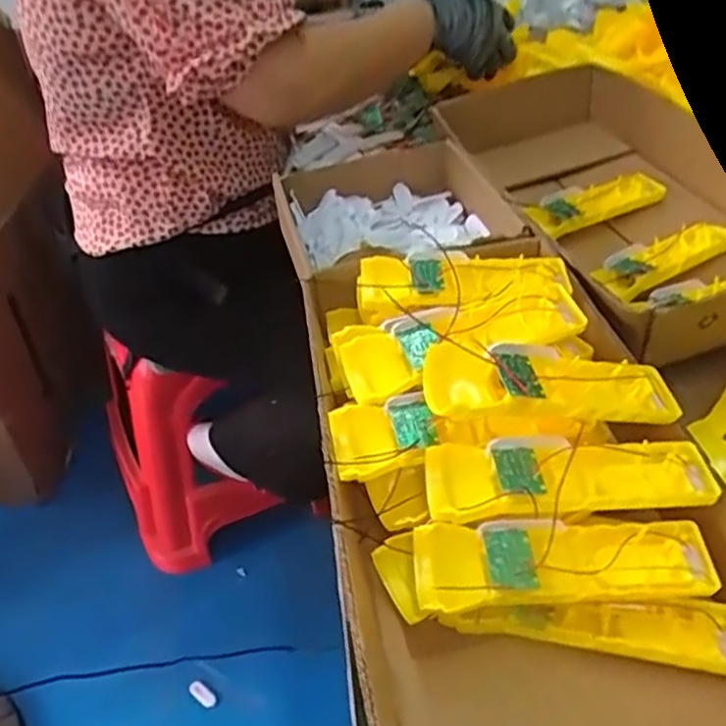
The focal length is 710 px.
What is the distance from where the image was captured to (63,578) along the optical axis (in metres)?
1.337

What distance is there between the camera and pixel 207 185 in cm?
83.9

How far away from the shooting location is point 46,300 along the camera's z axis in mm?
1216

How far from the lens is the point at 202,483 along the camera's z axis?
1216mm

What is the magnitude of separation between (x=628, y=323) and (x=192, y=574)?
1022mm

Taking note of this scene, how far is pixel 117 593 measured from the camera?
51.51 inches

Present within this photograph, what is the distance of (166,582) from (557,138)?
1016mm

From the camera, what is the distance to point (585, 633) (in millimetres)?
392

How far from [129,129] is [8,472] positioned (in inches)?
33.42

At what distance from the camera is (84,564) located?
1.340m

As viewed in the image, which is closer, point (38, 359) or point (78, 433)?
point (38, 359)

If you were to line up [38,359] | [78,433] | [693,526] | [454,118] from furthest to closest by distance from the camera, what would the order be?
[78,433], [38,359], [454,118], [693,526]

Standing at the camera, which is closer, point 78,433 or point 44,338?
point 44,338

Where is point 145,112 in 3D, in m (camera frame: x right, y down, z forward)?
(-0.239, -0.276, 0.777)

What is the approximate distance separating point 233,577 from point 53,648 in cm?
33.5

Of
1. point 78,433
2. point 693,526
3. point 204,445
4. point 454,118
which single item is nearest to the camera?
point 693,526

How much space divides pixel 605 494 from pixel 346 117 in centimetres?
66.2

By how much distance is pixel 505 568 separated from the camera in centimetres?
39.1

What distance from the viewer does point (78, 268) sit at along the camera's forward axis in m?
1.145

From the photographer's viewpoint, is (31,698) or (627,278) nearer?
(627,278)

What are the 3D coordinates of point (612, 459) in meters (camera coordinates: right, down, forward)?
(0.149, 0.058, 0.421)

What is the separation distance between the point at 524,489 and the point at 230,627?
100.4cm

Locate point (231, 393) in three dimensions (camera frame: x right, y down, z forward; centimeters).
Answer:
(-20.3, 4.8, 108.6)
